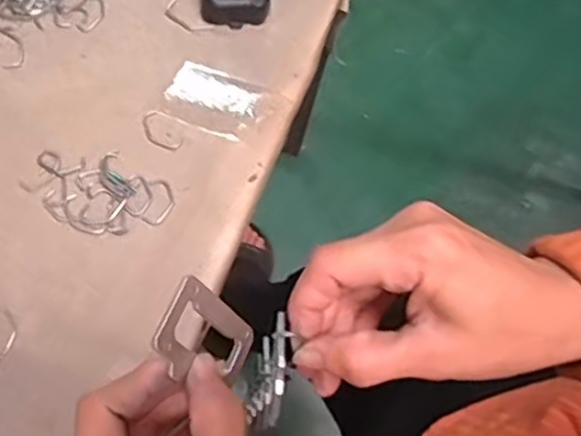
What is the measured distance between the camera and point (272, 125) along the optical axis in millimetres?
461

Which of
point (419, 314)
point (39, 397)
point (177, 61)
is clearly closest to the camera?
point (419, 314)

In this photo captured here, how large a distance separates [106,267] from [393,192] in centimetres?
98.8

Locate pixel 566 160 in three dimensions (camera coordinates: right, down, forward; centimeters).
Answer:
(54.3, -11.7, 144.5)

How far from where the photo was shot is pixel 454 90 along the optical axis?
4.836 ft

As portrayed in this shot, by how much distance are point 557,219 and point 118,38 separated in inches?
44.75

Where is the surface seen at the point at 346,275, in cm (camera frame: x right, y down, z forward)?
(2.0, 2.3, 26.8)

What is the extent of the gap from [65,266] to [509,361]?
0.270 m

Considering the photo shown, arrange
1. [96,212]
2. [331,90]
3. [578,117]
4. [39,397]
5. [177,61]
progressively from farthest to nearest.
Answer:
[578,117], [331,90], [177,61], [96,212], [39,397]

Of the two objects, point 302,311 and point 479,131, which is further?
point 479,131

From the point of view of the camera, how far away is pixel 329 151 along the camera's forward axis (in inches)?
53.08

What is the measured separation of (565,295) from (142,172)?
10.66 inches

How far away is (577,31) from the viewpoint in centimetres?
170.9

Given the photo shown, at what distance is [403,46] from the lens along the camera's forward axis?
1.473m

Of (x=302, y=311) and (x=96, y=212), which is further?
(x=96, y=212)

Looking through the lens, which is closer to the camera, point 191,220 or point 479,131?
point 191,220

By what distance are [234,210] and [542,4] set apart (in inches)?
58.09

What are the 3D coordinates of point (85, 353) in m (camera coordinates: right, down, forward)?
(-0.127, 0.084, 0.398)

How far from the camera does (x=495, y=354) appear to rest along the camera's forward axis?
0.877ft

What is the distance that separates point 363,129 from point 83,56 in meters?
0.957

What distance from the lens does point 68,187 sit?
434mm

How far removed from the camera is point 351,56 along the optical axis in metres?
1.417

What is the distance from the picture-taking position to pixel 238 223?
0.441 m
